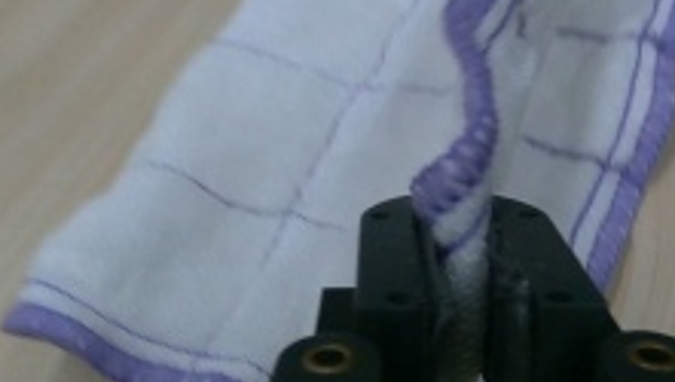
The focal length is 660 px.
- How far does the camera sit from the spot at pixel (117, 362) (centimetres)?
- 15.3 cm
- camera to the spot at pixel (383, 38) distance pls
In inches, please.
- 8.0 in
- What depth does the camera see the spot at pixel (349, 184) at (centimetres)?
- 17.3 cm
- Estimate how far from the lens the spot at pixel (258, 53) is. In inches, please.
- 8.2 in
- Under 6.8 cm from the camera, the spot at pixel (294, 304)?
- no
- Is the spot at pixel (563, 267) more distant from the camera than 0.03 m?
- yes
